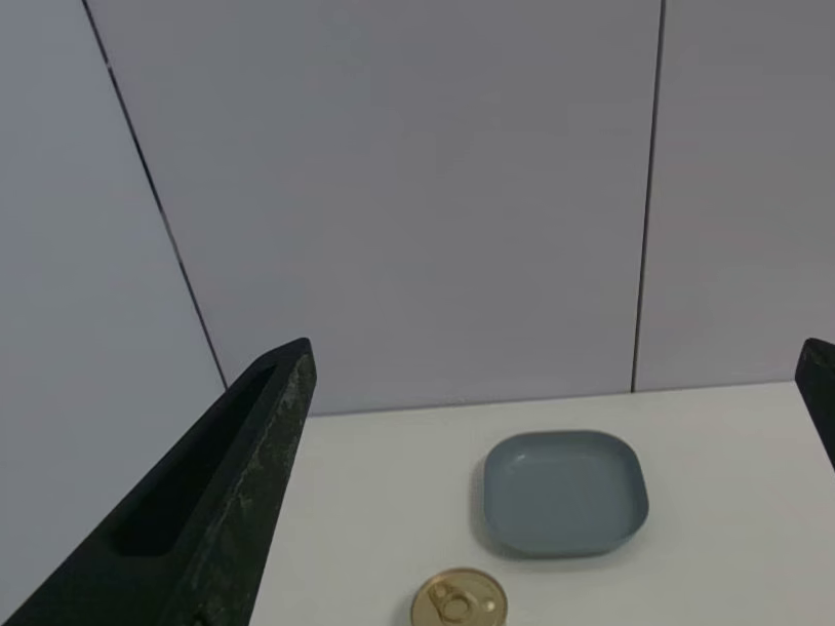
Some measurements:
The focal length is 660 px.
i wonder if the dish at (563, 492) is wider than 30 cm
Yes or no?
No.
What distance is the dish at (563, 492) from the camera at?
Approx. 56.4 cm.
